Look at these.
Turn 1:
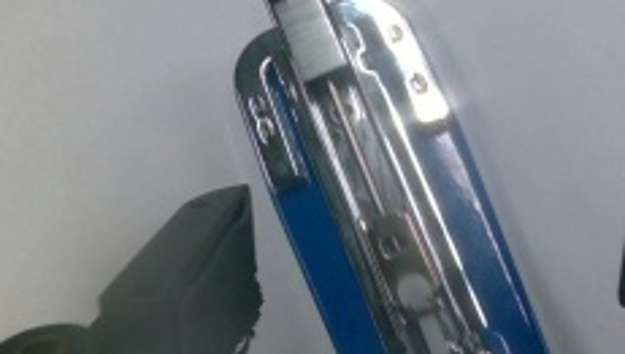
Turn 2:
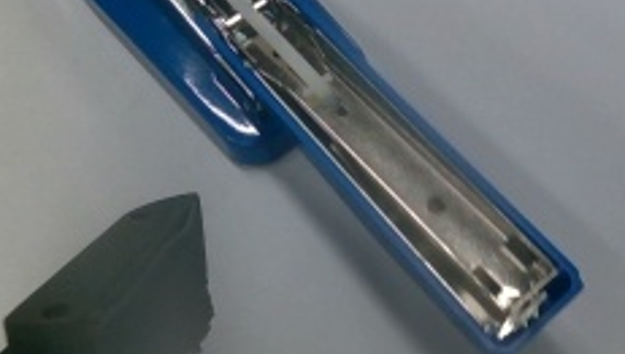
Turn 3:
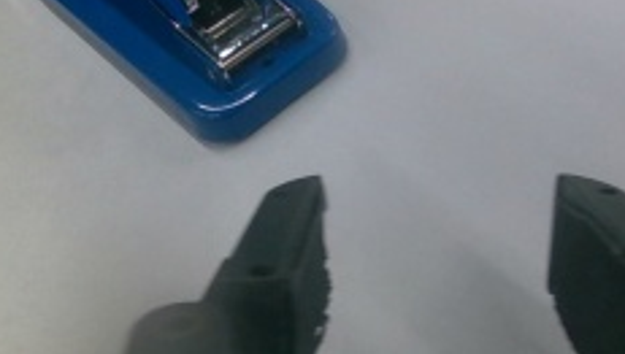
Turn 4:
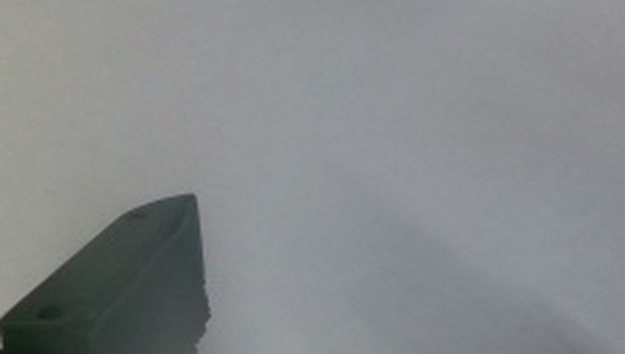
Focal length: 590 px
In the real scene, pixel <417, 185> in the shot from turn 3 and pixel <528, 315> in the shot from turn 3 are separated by 40 mm, point to point.
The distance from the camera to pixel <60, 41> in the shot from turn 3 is 187 mm.
